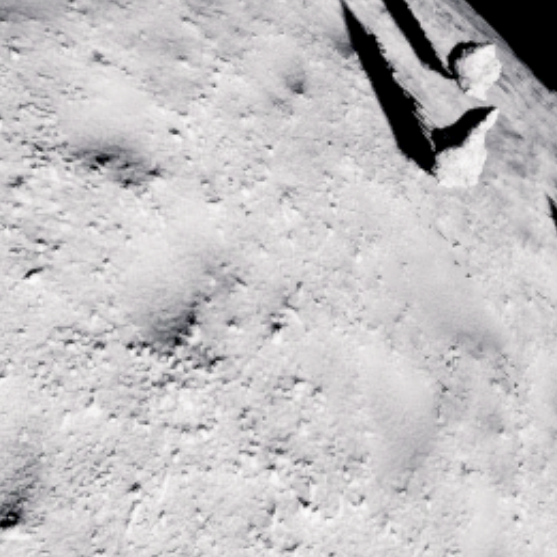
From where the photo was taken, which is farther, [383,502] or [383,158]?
[383,158]

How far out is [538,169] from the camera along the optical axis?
10.1 m

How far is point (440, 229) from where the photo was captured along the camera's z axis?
6.96 metres

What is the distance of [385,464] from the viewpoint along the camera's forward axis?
4.96m

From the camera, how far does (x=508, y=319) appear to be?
729 cm

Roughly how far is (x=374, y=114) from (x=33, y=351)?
4.68m

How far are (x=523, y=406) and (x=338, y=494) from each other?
2951 millimetres

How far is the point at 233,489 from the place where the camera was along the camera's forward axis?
3864 mm

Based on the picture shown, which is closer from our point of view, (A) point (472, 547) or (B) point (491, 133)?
(A) point (472, 547)

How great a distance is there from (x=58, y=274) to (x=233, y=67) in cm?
266

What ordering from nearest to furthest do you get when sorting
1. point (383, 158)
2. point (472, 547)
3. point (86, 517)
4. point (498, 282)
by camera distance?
point (86, 517) → point (472, 547) → point (383, 158) → point (498, 282)

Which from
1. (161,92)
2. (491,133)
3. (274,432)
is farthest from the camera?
(491,133)

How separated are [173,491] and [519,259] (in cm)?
573

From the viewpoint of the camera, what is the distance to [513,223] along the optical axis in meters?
8.47

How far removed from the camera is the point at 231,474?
12.8 feet

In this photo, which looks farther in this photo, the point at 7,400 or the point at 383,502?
the point at 383,502

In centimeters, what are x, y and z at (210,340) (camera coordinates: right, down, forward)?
(-44, 37, 414)

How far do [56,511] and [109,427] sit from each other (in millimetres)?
505

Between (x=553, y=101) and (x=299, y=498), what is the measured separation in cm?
1274

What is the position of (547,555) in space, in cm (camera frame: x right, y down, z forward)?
(213, 227, 611)

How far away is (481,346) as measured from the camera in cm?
663

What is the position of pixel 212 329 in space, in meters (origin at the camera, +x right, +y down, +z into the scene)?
(-0.43, 0.31, 4.19)

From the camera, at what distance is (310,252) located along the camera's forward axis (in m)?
5.24
